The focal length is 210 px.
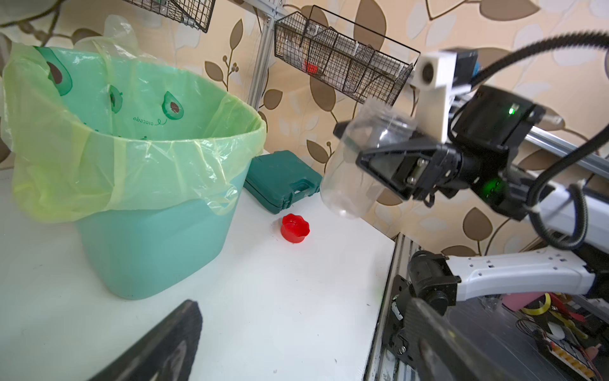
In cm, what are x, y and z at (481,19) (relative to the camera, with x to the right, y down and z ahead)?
(42.9, -38.4, 50.9)

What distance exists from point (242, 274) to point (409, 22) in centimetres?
72.4

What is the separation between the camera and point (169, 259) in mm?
293

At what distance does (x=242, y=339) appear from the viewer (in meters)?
0.33

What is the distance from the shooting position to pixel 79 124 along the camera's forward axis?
6.33 inches

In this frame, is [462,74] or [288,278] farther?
[288,278]

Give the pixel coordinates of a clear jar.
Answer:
(349, 185)

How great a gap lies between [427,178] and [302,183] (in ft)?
1.45

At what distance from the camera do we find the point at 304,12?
26.97 inches

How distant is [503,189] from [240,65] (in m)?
0.79

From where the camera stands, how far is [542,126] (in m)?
0.51

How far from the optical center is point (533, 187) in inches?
10.95

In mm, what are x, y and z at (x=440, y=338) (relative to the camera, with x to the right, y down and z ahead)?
(46, 47, 71)

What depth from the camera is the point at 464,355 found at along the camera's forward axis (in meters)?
0.06

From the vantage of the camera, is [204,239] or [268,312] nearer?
[204,239]

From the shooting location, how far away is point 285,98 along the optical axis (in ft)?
2.69

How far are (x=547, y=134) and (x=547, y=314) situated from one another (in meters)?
0.51
